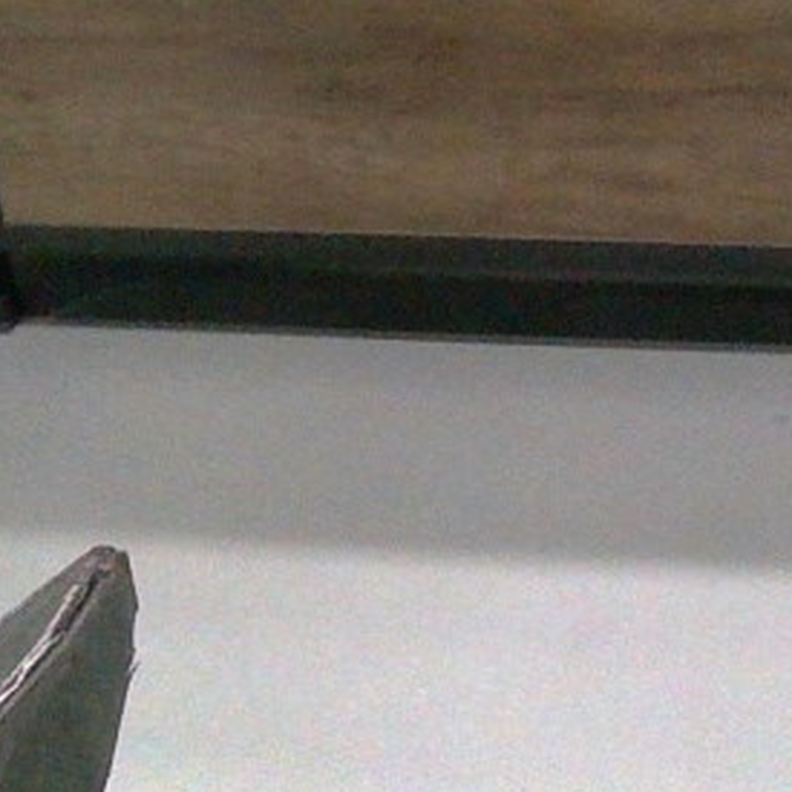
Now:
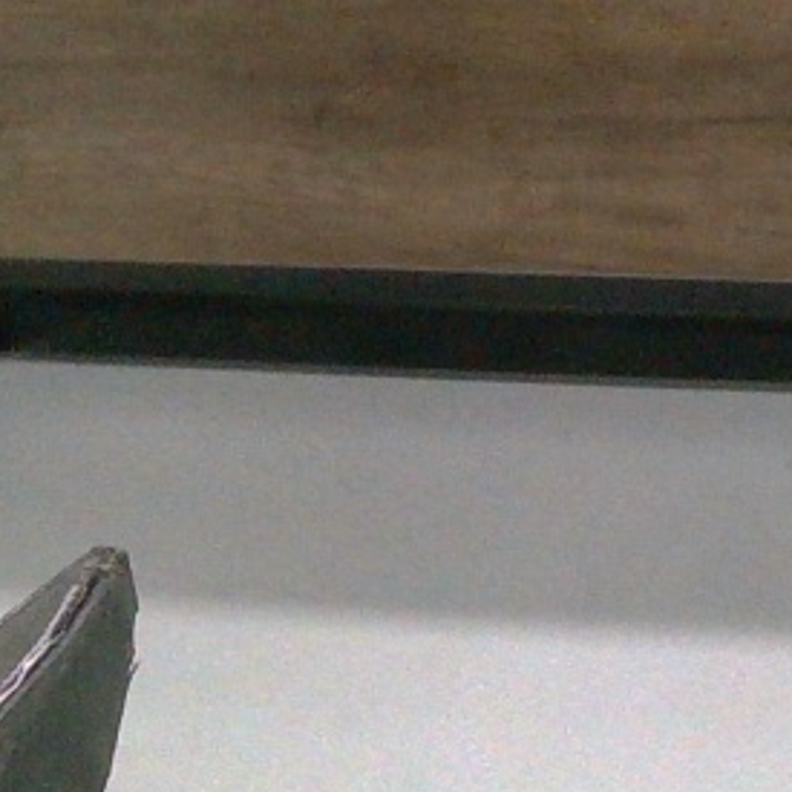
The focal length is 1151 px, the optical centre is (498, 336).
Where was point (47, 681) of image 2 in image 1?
on the gripper
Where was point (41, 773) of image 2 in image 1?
on the gripper
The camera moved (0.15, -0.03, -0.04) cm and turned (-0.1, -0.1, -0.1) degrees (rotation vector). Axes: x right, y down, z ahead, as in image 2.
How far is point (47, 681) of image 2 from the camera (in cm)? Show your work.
Same point in image 1: it moves with the camera, so can't triangulate
Depth by eye ≈ 8.3 cm
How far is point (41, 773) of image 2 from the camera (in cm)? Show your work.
Same point in image 1: it moves with the camera, so can't triangulate
Depth by eye ≈ 8.3 cm
